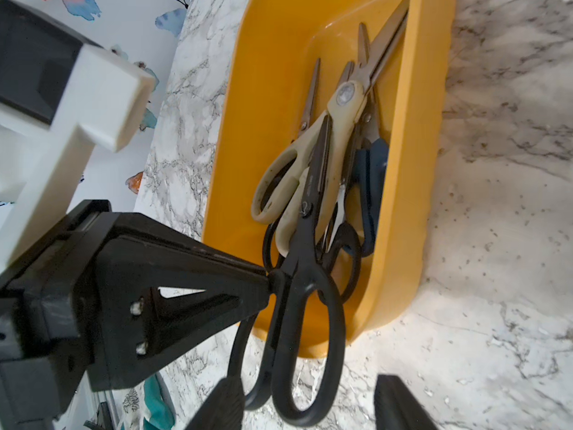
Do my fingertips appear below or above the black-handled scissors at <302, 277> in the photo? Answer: The fingertips appear below the black-handled scissors at <302, 277> in the photo.
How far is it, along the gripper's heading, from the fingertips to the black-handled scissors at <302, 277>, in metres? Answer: Ignoring sideways offset, the black-handled scissors at <302, 277> is ahead of the fingertips along the gripper's pointing direction by 0.051 metres.
